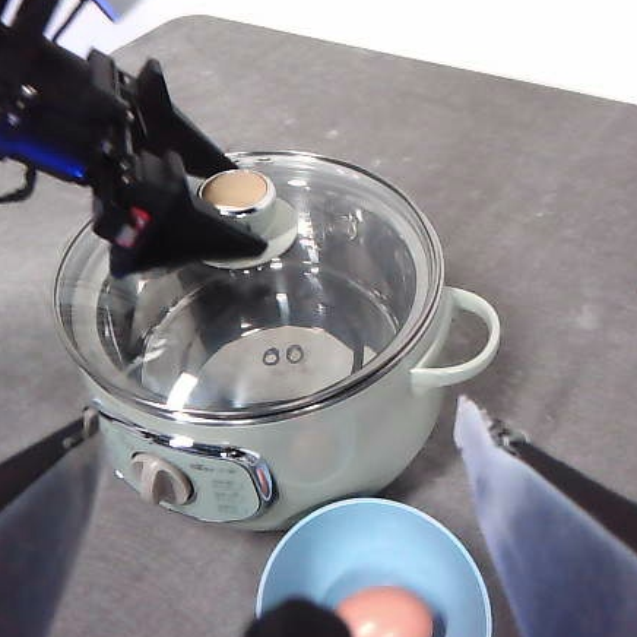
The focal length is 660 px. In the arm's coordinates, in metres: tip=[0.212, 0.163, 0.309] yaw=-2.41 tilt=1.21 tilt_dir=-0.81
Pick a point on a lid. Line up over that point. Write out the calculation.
Lid: at (203, 342)
Spot straight below the gripper: below the picture
Gap right in the picture ≈ -0.079 m
Gap up in the picture ≈ 0.275 m
Picture right, in the arm's axes = (cos(yaw), sin(yaw)) = (cos(-2.41), sin(-2.41)) = (-0.744, -0.668)
Picture up, in the arm's axes = (-sin(yaw), cos(yaw)) = (0.668, -0.744)
Move = gap right * picture right + gap up * picture up = -0.079 * (-0.744, -0.668) + 0.275 * (0.668, -0.744) = (0.242, -0.152) m
Goal = tip + move = (0.212, 0.163) + (0.242, -0.152) = (0.454, 0.011) m
Distance to move = sqrt(0.242^2 + (-0.152)^2) = 0.286 m
Lined up already (within 0.02 m)? 0.286 >= 0.02, so no
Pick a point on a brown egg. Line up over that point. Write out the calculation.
Brown egg: at (387, 620)
Spot straight below the gripper: below the picture
Gap right in the picture ≈ 0.038 m
Gap up in the picture ≈ 0.066 m
Picture right, in the arm's axes = (cos(yaw), sin(yaw)) = (cos(-2.41), sin(-2.41)) = (-0.744, -0.668)
Picture up, in the arm's axes = (-sin(yaw), cos(yaw)) = (0.668, -0.744)
Move = gap right * picture right + gap up * picture up = 0.038 * (-0.744, -0.668) + 0.066 * (0.668, -0.744) = (0.016, -0.074) m
Goal = tip + move = (0.212, 0.163) + (0.016, -0.074) = (0.228, 0.089) m
Distance to move = sqrt(0.016^2 + (-0.074)^2) = 0.076 m
Lined up already (within 0.02 m)? 0.076 >= 0.02, so no
